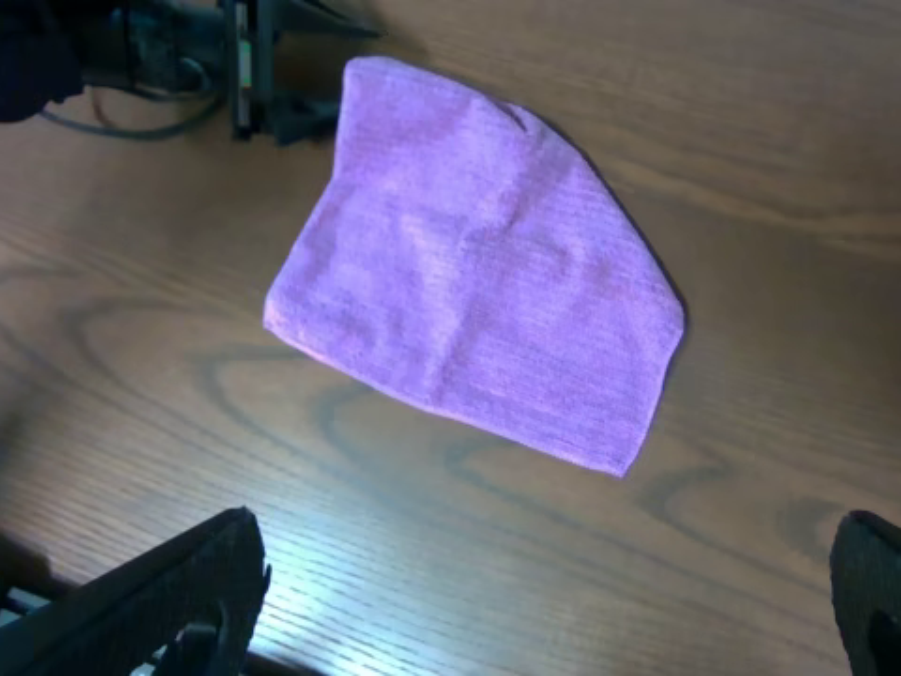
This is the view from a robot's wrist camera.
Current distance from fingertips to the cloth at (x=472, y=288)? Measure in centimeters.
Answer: approximately 35.0 cm
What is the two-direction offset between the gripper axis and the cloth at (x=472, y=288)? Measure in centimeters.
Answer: 5.0 cm to the left / 7.9 cm down
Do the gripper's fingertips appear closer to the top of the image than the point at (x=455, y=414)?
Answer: no
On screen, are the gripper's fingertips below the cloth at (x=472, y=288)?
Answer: yes
